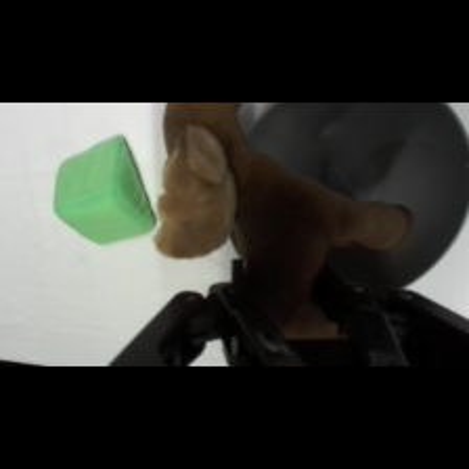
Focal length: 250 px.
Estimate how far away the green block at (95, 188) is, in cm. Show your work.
Actual size ~ 9.3 cm
Endpoints: (82, 152), (114, 239)
Size in pixels = sqrt((114 - 82)**2 + (239 - 152)**2) = 93 px
Distance from the camera = focal length * actual size / size in pixels = 250 * 9.3 / 93 = 25.0 cm
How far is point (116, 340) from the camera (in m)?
0.354
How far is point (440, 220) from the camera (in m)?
0.192
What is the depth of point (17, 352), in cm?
39.2
